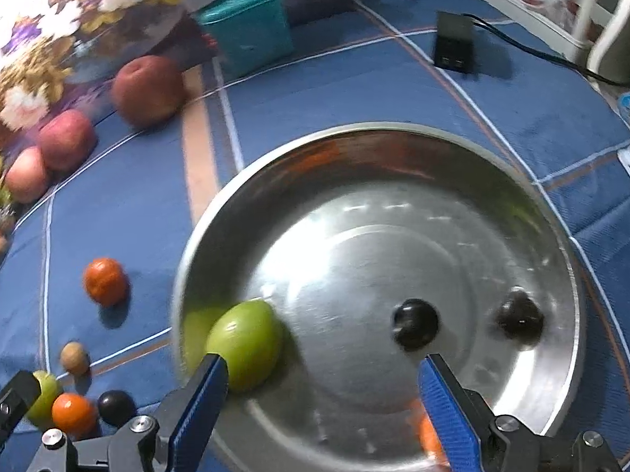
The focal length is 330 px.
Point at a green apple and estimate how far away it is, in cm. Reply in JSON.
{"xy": [247, 334], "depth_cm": 16.2}
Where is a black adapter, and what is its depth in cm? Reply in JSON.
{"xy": [453, 40], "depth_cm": 21.7}
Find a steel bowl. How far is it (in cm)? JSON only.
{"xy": [350, 222], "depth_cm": 21.1}
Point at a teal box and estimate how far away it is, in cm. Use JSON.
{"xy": [247, 23], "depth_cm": 23.5}
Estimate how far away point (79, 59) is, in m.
0.242
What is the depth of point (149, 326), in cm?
20.8
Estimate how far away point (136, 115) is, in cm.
25.8
